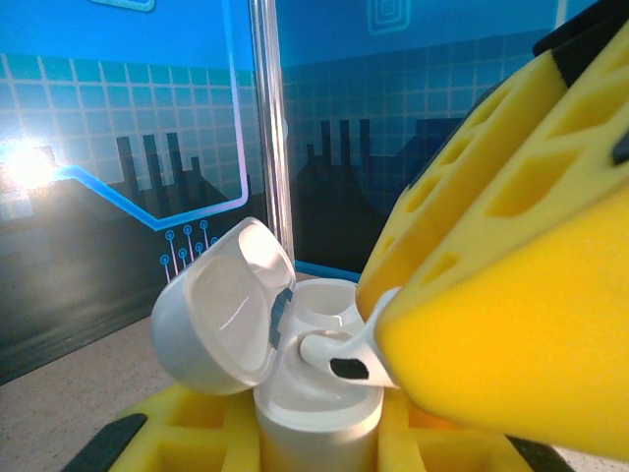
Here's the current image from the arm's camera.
Please tell me the depth of point column 610, row 420 as seen from the camera.
Looks like 0.038 m.

Do you think point column 14, row 336 or point column 482, row 442 is closer to the camera?
It looks like point column 482, row 442 is nearer.

What is the depth value of point column 14, row 415?
About 0.435 m.

Which one is closer to the lens, point column 314, row 85 or point column 99, row 450, in this image?
Point column 99, row 450 is closest.

How far away from the viewer does point column 176, row 100 sit?
It's about 0.646 m away.

Q: distance between point column 14, row 336 and point column 482, row 442?
approx 0.614 m

